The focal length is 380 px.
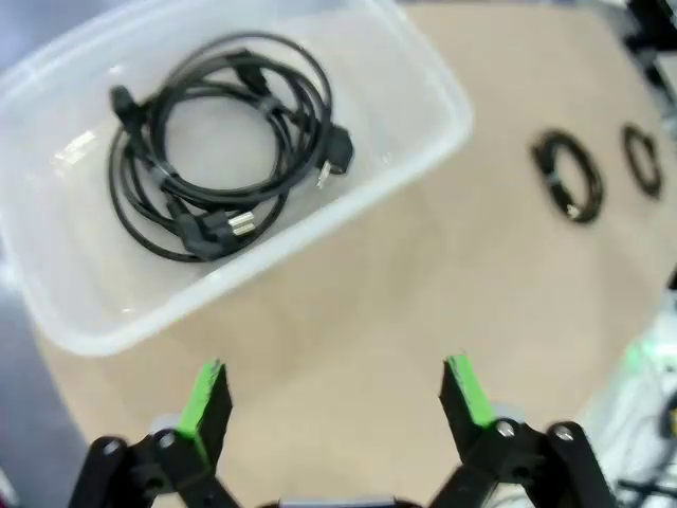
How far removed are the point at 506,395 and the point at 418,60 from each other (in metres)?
0.344

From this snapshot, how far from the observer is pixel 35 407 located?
24.1cm

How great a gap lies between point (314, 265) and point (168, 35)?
234 mm

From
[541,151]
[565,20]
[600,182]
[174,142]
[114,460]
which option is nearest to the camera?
[114,460]

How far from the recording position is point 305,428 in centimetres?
30.6

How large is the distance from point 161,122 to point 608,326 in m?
0.593

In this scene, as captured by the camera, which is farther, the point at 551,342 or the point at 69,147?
the point at 551,342

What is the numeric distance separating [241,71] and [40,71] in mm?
175

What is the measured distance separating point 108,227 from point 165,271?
63mm

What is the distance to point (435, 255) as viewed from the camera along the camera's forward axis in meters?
0.373

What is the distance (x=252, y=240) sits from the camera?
0.293 metres

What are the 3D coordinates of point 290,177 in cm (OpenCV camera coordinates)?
(-3.6, -6.3, 28.3)

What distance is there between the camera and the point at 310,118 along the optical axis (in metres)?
0.304

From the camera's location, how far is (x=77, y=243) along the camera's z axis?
0.262 m

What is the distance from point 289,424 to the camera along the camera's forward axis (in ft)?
0.995

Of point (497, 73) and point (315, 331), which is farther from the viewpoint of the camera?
point (497, 73)

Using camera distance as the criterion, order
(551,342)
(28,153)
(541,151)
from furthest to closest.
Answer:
1. (541,151)
2. (551,342)
3. (28,153)

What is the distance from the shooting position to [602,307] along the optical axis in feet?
1.467

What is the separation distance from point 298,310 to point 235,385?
0.274 ft

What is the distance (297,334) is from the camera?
32.0cm

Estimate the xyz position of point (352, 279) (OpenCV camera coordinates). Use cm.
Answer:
(1.4, 1.7, 34.3)

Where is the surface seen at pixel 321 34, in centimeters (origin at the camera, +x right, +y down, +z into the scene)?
(-1.8, -25.2, 37.6)
